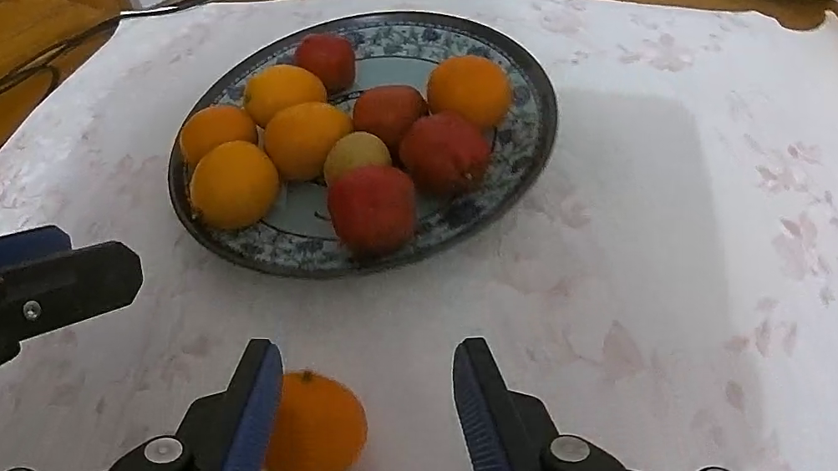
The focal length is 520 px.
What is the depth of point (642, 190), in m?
0.19
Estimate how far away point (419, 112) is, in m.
0.20
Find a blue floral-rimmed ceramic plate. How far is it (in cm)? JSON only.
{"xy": [399, 49], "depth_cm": 26.8}
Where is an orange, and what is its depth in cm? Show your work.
Location: (474, 87)
Edge pixels: (430, 75), (510, 103)
Size in the image = √((510 - 430)² + (103 - 75)²) = 85 px
Physical size ≈ 3.4 cm
Distance = focal length × physical size / size in the image = 520 × 3.4 / 85 = 20.8 cm
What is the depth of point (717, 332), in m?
0.14
